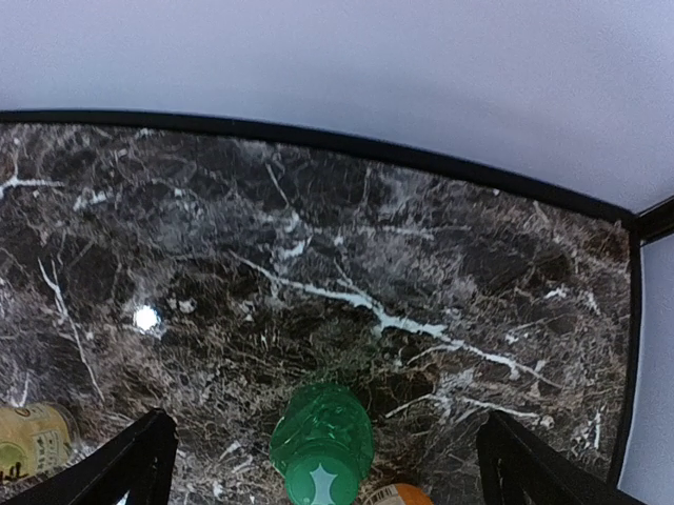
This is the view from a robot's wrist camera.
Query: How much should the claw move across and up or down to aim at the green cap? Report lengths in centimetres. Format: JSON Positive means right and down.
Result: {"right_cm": -0.3, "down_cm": 4.6}
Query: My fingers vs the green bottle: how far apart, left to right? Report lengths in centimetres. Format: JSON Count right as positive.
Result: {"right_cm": -0.3}
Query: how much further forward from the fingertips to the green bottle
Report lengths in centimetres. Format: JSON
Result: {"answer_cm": 2.4}
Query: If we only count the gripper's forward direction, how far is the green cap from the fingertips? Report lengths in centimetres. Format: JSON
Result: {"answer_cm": 1.2}
